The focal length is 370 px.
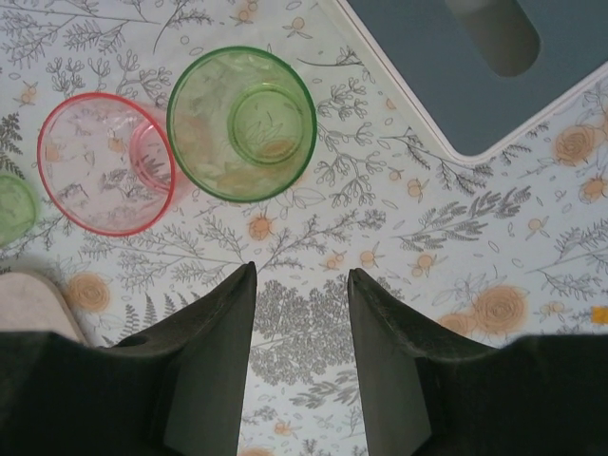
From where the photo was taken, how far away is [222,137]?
29.1 cm

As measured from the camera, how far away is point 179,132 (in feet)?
0.706

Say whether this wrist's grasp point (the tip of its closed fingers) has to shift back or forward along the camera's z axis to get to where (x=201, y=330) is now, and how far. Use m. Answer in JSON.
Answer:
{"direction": "back", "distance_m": 0.067}

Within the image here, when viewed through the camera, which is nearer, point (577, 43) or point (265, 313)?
point (577, 43)

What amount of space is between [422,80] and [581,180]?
164mm

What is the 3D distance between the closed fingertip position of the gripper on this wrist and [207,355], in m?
0.076

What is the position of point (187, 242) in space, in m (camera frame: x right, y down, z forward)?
(-0.102, 0.014, 0.321)

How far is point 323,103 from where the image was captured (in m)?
0.282

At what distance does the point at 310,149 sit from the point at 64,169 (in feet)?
0.533

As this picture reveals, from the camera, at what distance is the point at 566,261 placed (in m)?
0.301

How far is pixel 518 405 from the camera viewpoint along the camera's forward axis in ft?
0.119

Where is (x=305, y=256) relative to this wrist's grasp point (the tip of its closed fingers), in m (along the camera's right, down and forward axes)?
(0.001, 0.007, 0.167)

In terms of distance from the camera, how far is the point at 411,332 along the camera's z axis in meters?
0.082

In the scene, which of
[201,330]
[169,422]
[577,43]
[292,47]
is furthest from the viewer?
[292,47]

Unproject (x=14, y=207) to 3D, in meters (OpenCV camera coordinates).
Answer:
(-0.241, -0.016, 0.307)

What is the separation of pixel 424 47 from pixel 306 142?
0.088m

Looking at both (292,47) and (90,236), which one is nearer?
(292,47)

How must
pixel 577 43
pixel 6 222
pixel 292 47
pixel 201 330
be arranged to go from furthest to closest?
pixel 6 222, pixel 292 47, pixel 577 43, pixel 201 330

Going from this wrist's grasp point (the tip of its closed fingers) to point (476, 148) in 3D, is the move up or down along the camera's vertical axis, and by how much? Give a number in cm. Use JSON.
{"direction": "up", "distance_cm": 6.6}

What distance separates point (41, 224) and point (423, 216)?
329 millimetres

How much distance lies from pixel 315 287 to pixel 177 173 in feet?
0.522

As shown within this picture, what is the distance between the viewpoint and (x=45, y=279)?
1.078ft

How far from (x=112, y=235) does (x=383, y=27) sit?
0.202 metres

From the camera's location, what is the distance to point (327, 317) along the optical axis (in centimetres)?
32.9

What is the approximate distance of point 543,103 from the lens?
0.216m

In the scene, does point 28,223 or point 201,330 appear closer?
point 201,330

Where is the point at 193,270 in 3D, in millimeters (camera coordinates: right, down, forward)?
(-99, 38, 327)
